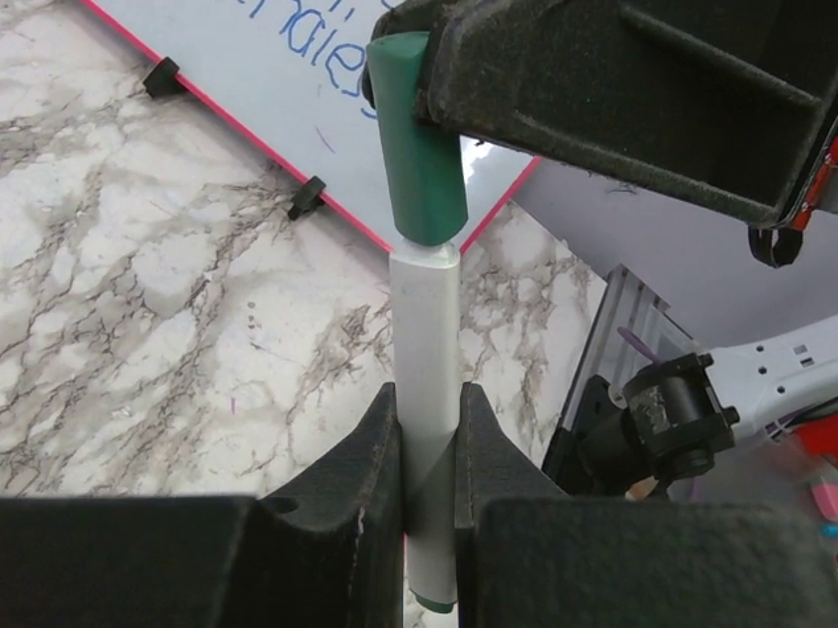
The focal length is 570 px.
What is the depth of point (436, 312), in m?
0.10
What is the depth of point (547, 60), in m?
0.09
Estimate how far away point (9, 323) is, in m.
0.33
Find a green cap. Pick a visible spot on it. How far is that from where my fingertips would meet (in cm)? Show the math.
Where the fingertips would meet: pixel (436, 396), depth ≈ 14.9 cm
Green cap: pixel (418, 147), depth ≈ 8.9 cm
Ahead = object depth − fingertip depth = 8.9 − 14.9 = -6.0 cm
Right of the fingertips ≈ 0.0 cm
Down from the fingertips ≈ -4.6 cm
Distance = √(ahead² + right² + down²) = √((-6.0)² + 0.0² + (-4.6)²) = 7.6 cm
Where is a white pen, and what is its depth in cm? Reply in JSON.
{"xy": [423, 344], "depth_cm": 10.5}
